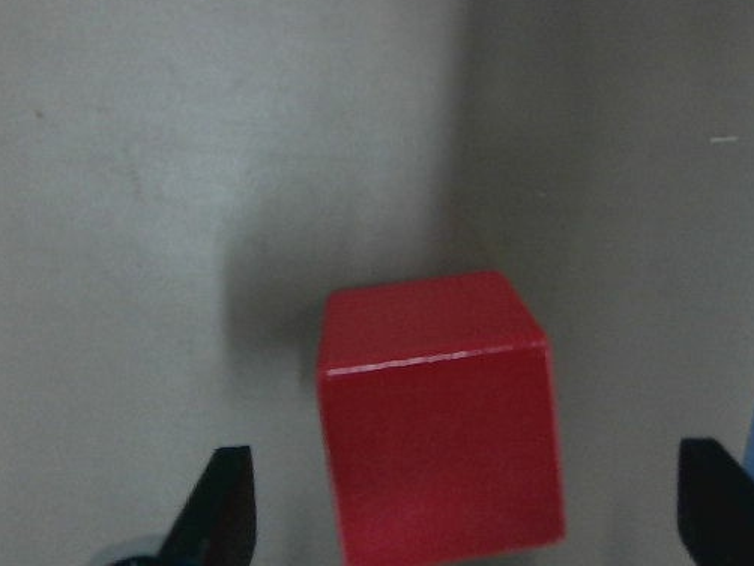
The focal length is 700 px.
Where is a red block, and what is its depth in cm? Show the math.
Location: (434, 374)
Opposite edges: (325, 435), (551, 405)
Size in pixels = sqrt((551 - 325)^2 + (435 - 405)^2) = 228 px
Actual size ≈ 4.8 cm
Distance from the camera = focal length * actual size / size in pixels = 700 * 4.8 / 228 = 14.7 cm
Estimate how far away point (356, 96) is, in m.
0.18
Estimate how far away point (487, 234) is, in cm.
19.3
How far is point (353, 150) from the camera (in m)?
0.18
